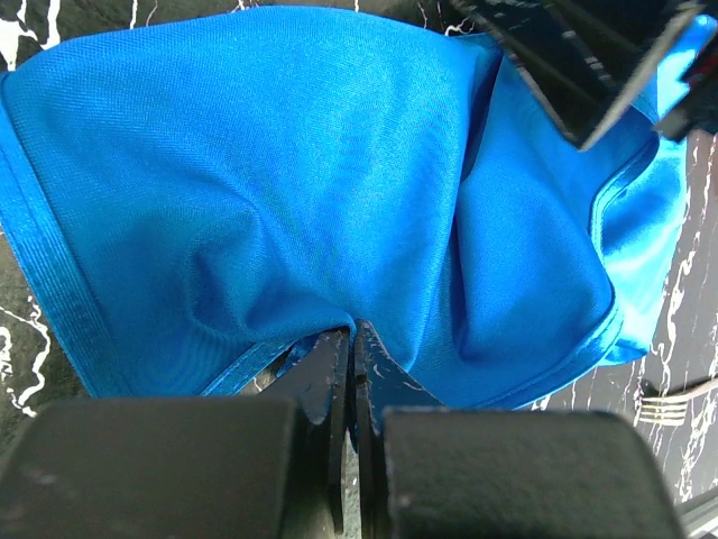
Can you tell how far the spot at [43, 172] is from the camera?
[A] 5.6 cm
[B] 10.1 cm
[B]
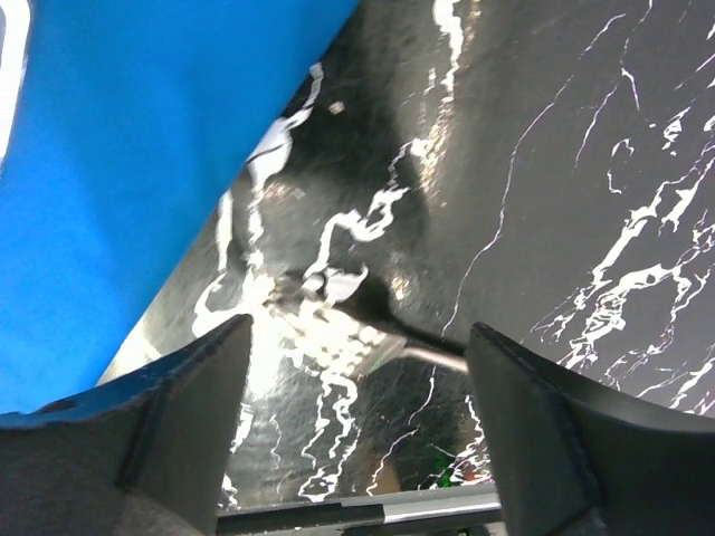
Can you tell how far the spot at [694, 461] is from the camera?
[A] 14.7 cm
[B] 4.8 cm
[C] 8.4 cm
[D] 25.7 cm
[B]
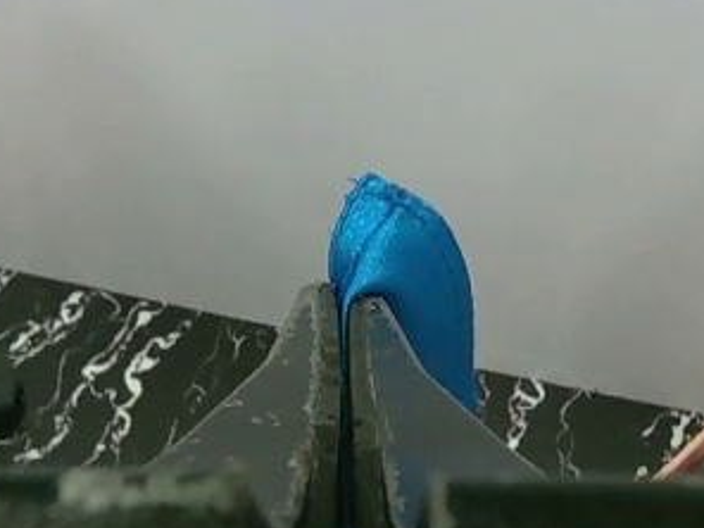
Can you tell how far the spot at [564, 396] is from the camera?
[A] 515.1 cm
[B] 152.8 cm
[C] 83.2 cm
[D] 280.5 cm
[C]
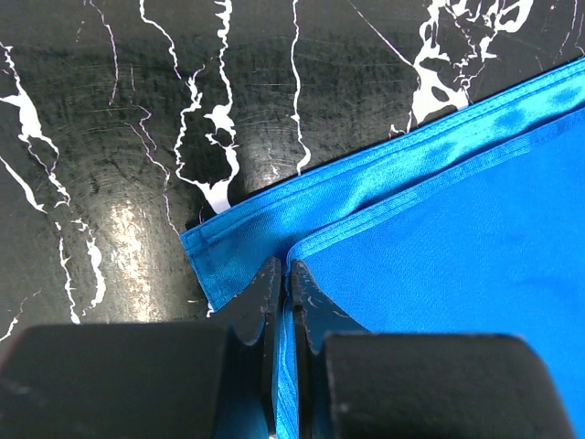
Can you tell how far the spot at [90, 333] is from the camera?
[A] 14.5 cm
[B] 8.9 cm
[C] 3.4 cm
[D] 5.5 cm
[C]
